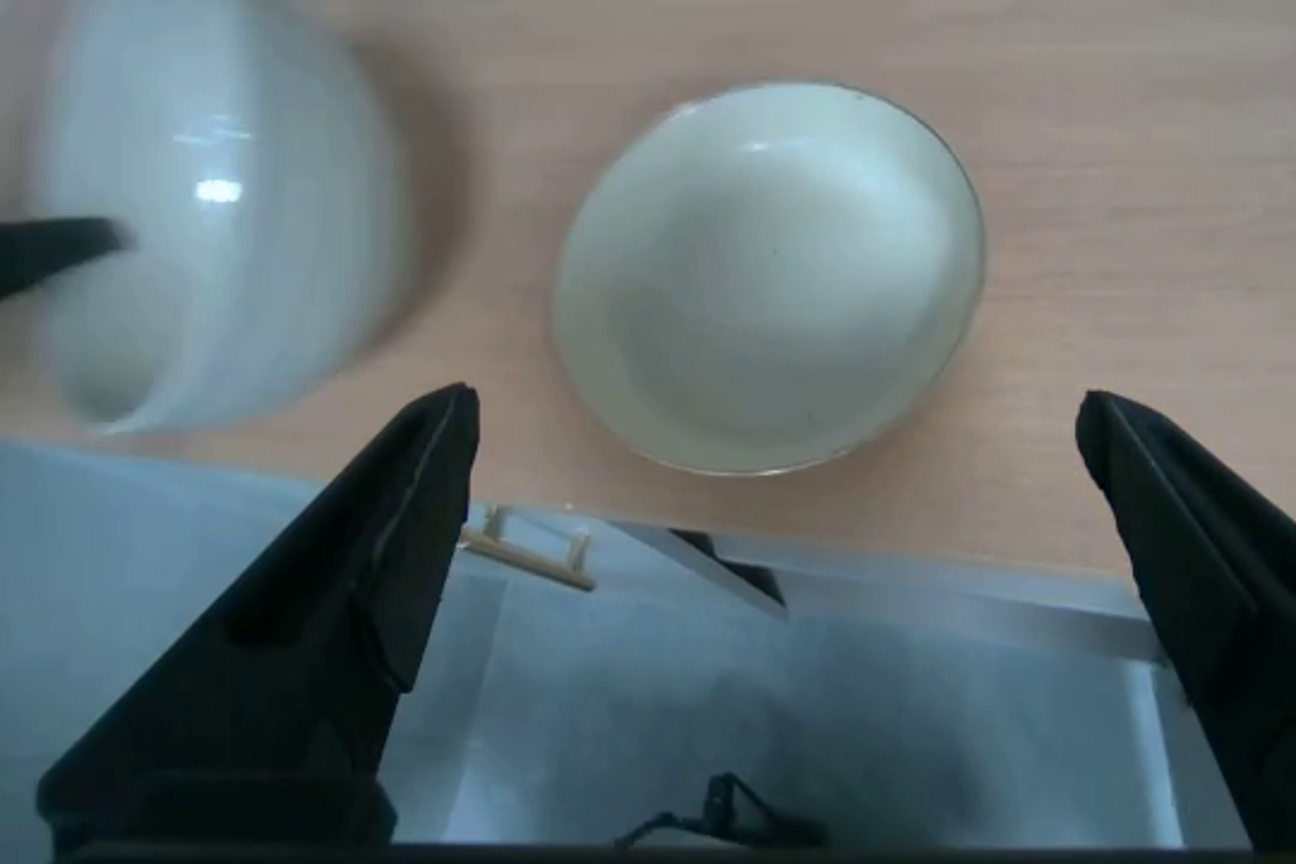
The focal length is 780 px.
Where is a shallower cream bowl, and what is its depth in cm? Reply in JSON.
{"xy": [769, 274], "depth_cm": 27.9}
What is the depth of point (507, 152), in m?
0.34
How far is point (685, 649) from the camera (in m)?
1.00
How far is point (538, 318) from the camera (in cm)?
30.8
